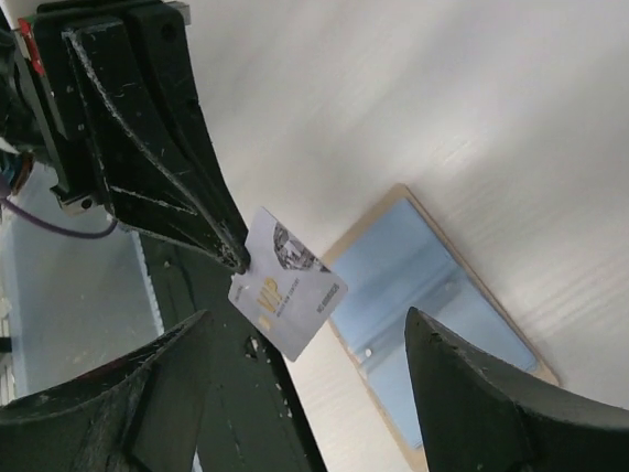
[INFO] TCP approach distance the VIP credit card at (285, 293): 1.6 inches
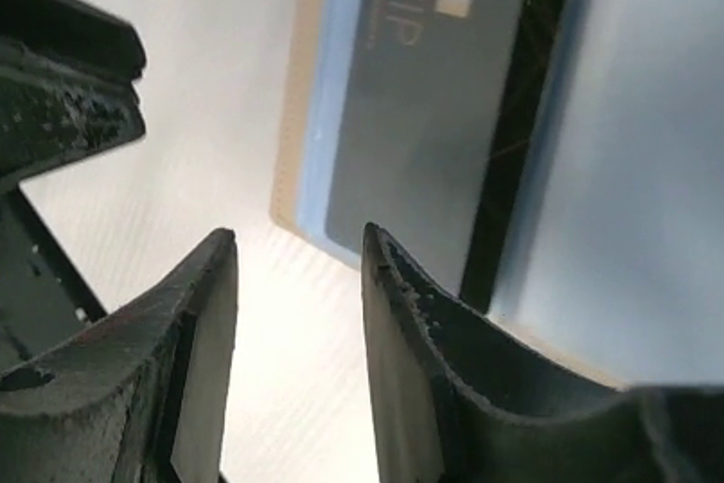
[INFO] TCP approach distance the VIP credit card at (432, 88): 1.8 inches
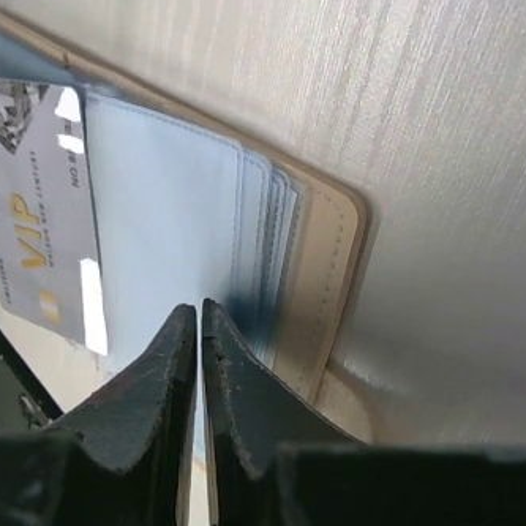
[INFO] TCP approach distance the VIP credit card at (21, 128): 2.3 inches
